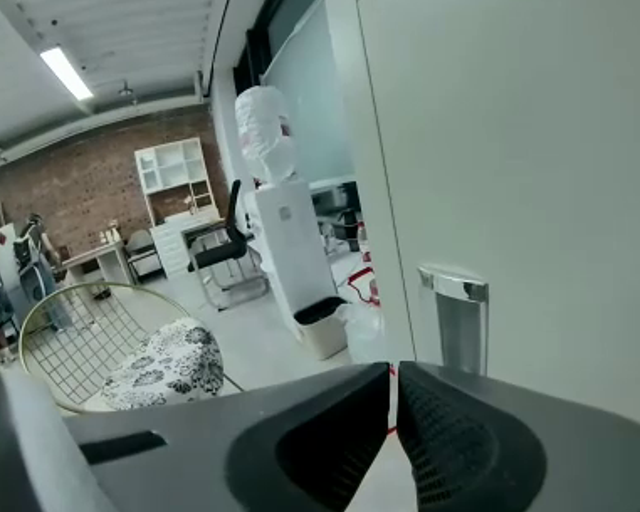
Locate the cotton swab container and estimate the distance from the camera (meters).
No cotton swab container in this image.
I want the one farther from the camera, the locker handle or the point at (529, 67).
locker handle
